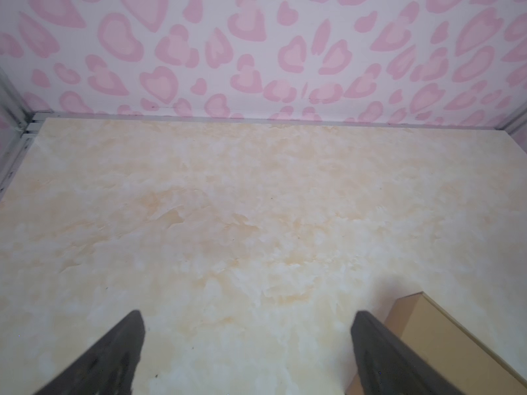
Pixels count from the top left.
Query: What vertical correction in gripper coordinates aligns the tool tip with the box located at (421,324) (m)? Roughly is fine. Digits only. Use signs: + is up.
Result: -0.17
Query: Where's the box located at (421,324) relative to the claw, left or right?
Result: right
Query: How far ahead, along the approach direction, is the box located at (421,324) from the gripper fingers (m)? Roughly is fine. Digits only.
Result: 0.11
